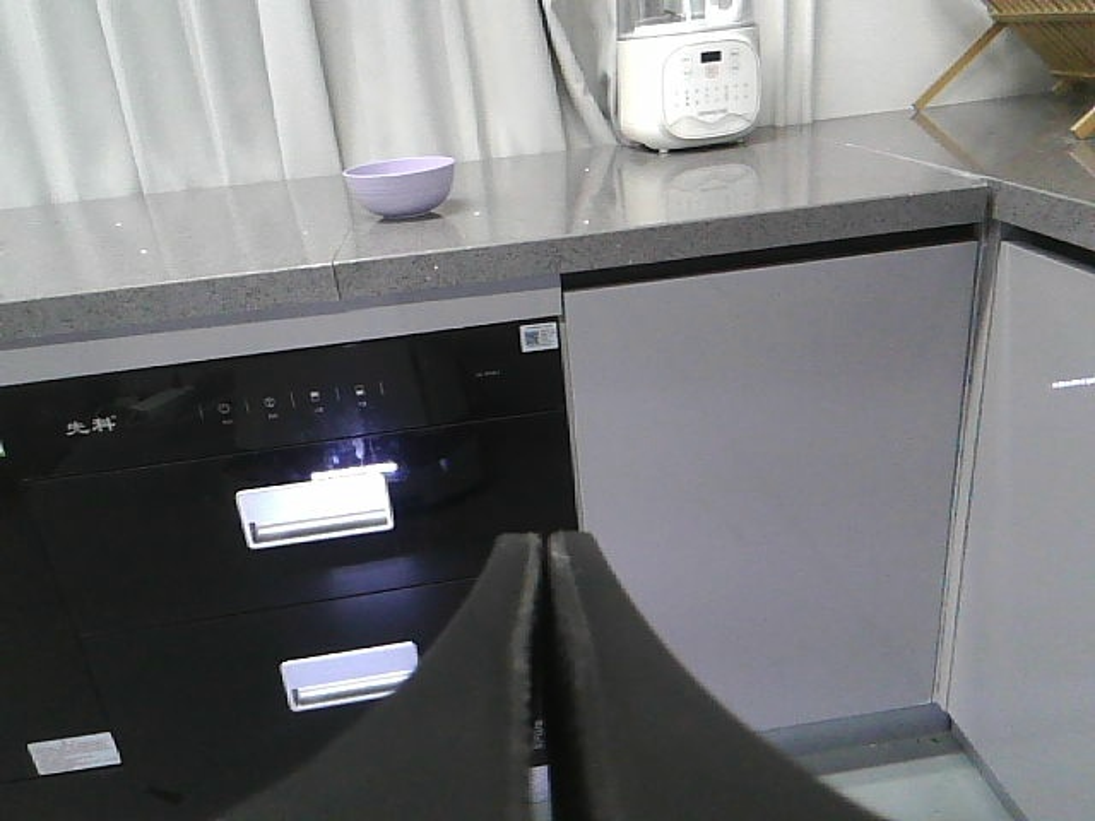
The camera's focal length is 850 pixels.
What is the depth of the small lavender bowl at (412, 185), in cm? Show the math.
Physical size ≈ 11.9 cm
Opposite edges: (354, 194), (452, 180)
Size in the image = √((452 − 354)² + (194 − 180)²) = 99 px
Distance = focal length × physical size / size in the image = 850 × 11.9 / 99 = 102.2 cm
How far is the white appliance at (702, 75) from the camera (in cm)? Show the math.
Physical size ≈ 21.2 cm
Opposite edges: (616, 75), (760, 75)
Size in the image = 760 − 616 = 144 px
Distance = focal length × physical size / size in the image = 850 × 21.2 / 144 = 125.1 cm
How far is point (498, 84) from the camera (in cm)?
138.3
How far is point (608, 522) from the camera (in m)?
1.05
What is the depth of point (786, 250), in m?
0.94
